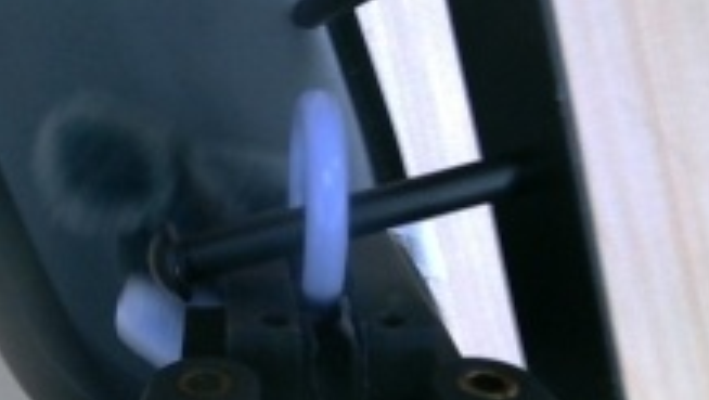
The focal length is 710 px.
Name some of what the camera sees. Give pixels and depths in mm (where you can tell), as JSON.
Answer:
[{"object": "toy", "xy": [95, 164], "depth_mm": 249}, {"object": "pale ring", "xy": [320, 196]}]

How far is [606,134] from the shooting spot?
28.8 centimetres

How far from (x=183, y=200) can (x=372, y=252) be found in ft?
0.540

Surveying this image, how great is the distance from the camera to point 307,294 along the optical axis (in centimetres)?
9.4

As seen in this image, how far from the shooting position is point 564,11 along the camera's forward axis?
0.277m

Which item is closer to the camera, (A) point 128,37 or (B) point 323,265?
(B) point 323,265

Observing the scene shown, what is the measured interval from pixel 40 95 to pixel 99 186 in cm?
3.9

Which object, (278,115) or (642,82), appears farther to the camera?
(642,82)

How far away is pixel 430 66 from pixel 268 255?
0.182 metres

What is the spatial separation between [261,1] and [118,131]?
0.069 metres

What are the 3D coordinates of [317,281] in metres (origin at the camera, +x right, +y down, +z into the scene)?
(-0.005, 0.011, 0.094)

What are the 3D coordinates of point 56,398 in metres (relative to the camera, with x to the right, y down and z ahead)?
(-0.115, 0.077, 0.256)

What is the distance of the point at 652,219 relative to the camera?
29.7cm

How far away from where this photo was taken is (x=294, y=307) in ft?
0.286

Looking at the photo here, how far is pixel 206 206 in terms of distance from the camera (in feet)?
0.850

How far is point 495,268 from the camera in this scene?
288 mm

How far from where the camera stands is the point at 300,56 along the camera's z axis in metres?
0.255

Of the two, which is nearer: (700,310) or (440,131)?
(440,131)
